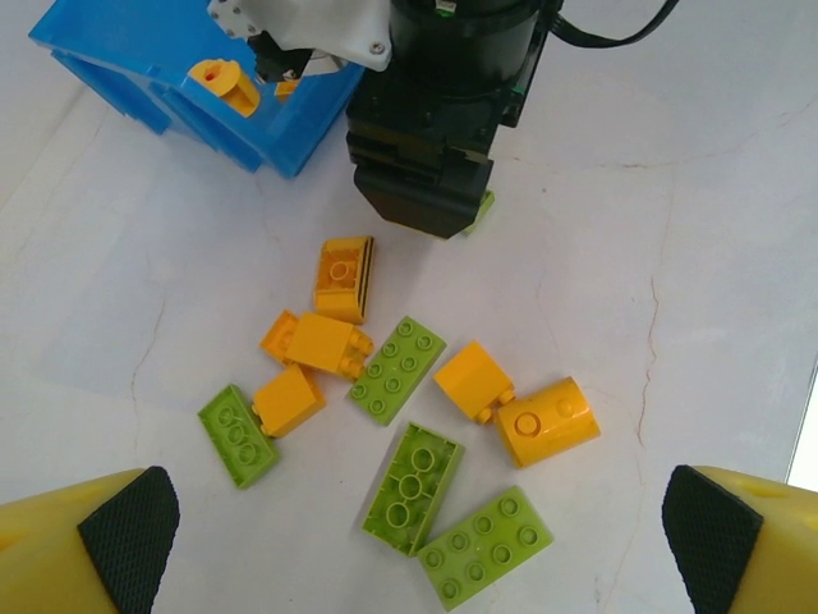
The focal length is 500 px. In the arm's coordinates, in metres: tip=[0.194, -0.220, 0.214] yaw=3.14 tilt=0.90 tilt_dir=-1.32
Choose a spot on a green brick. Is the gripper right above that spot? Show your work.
Green brick: pixel (504, 534)
Spot straight below the gripper: (529, 513)
Error right in the picture ≈ -0.014 m
Error up in the picture ≈ -0.010 m
Picture right, in the arm's axes = (cos(yaw), sin(yaw)) = (cos(3.14), sin(3.14)) = (-1.000, 0.002)
Picture up, in the arm's axes = (-sin(yaw), cos(yaw)) = (-0.002, -1.000)
Move = error right × picture right + error up × picture up = -0.014 × (-1.000, 0.002) + (-0.010) × (-0.002, -1.000) = (0.014, 0.010) m
Goal = tip + move = (0.194, -0.220) + (0.014, 0.010) = (0.208, -0.210) m
Length of the move = √(0.014² + 0.010²) = 0.017 m
Lined up (within 0.02 m)? 0.017 < 0.02, so yes
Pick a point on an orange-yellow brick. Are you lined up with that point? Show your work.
Orange-yellow brick: pixel (552, 421)
Spot straight below the gripper: (529, 513)
Error right in the picture ≈ 0.016 m
Error up in the picture ≈ 0.042 m
Picture right, in the arm's axes = (cos(yaw), sin(yaw)) = (cos(3.14), sin(3.14)) = (-1.000, 0.002)
Picture up, in the arm's axes = (-sin(yaw), cos(yaw)) = (-0.002, -1.000)
Move = error right × picture right + error up × picture up = 0.016 × (-1.000, 0.002) + 0.042 × (-0.002, -1.000) = (-0.016, -0.042) m
Goal = tip + move = (0.194, -0.220) + (-0.016, -0.042) = (0.178, -0.262) m
Length of the move = √((-0.016)² + (-0.042)²) = 0.045 m
Lined up (within 0.02 m)? 0.045 ≥ 0.02, so no
